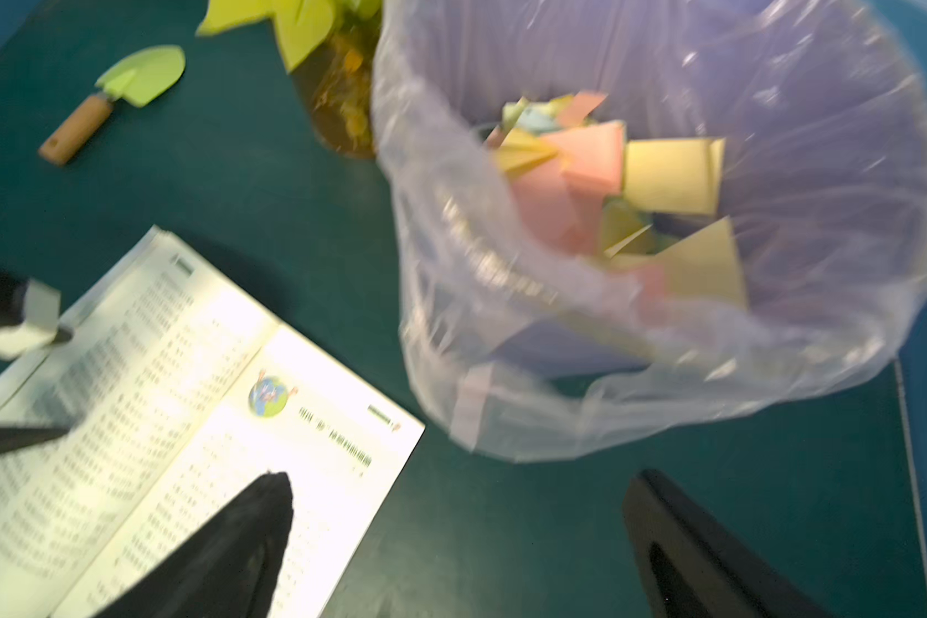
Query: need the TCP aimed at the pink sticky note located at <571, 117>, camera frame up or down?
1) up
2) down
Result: 1
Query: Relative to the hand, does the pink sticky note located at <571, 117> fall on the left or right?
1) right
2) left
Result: 1
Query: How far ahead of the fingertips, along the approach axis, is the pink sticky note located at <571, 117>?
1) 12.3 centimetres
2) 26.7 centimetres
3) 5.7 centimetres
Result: 2
